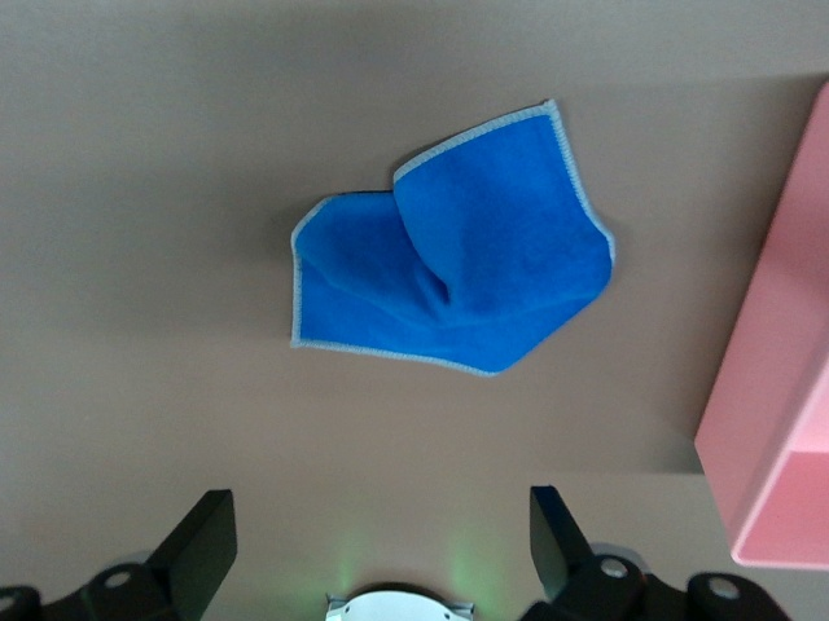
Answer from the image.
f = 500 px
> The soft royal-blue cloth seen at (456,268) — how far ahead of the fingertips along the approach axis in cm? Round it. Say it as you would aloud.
sixteen centimetres
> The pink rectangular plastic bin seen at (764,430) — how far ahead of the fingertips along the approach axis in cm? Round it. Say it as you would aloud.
fifteen centimetres
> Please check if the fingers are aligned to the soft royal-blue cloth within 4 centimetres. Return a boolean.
false
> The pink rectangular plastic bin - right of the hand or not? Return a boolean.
true
